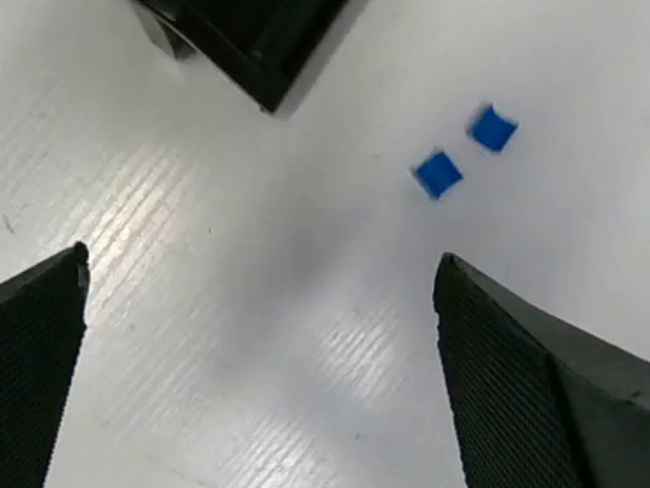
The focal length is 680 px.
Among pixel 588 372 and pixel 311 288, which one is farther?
pixel 311 288

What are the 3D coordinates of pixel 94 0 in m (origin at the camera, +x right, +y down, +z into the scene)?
(-0.102, -0.107, 0.288)

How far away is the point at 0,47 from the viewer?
285mm

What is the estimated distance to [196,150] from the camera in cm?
29.6

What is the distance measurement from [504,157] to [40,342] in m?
0.236

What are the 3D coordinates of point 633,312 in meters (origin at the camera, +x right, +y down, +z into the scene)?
(0.139, 0.030, 0.318)

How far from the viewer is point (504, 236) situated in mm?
311

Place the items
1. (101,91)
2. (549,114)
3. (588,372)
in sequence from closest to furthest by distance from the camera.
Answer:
(588,372) < (101,91) < (549,114)

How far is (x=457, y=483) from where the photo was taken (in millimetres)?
314

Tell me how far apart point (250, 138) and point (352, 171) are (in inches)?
1.88

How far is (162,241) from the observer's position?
29.6cm

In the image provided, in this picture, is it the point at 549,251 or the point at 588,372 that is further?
the point at 549,251

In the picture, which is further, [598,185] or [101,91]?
[598,185]

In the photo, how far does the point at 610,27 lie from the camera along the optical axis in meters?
0.311

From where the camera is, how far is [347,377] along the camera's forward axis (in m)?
0.307

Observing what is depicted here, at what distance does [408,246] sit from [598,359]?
0.214 metres

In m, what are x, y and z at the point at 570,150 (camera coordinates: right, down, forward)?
(0.111, -0.043, 0.312)

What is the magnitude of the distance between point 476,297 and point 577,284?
21.3 cm

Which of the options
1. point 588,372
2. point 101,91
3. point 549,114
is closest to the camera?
point 588,372

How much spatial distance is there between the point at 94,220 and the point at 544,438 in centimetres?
24.2

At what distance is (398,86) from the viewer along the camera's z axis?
0.303m

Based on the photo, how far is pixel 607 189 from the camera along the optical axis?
12.39 inches

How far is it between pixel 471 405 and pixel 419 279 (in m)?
0.185
